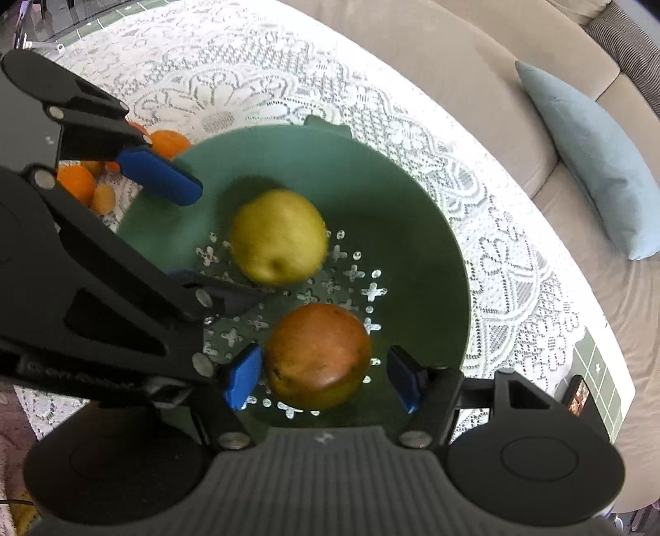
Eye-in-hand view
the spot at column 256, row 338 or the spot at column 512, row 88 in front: spot at column 256, row 338
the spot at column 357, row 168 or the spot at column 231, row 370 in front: spot at column 231, row 370
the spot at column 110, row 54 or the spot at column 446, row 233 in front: spot at column 446, row 233
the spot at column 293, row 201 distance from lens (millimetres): 179
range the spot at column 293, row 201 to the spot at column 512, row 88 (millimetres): 595
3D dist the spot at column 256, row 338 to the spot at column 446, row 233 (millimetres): 144
